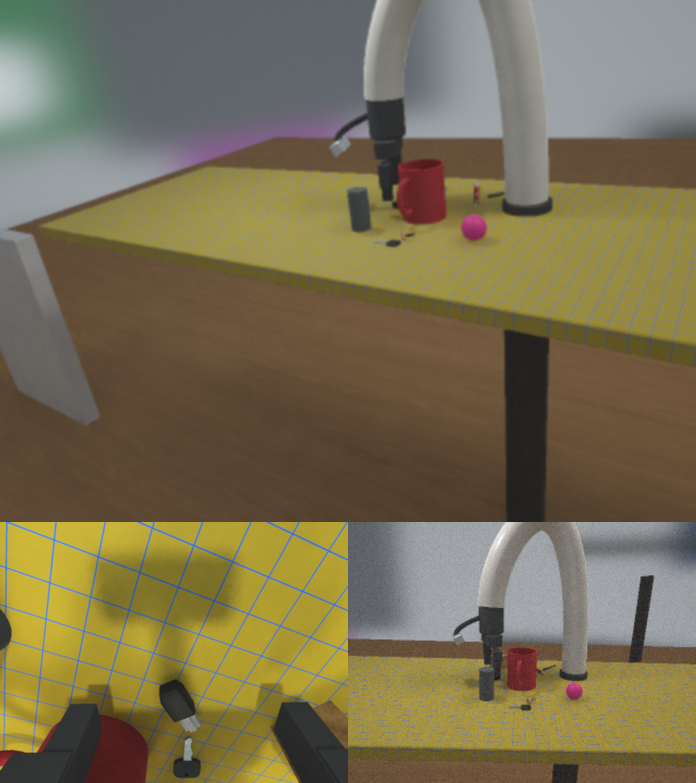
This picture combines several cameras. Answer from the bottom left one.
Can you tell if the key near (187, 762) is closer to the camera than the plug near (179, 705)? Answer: no
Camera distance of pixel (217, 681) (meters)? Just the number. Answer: 0.152
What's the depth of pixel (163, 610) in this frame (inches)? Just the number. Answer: 5.0
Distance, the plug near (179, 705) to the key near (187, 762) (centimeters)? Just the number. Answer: 7.6
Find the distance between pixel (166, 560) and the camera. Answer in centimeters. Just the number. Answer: 11.5
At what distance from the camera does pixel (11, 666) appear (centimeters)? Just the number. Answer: 14.4
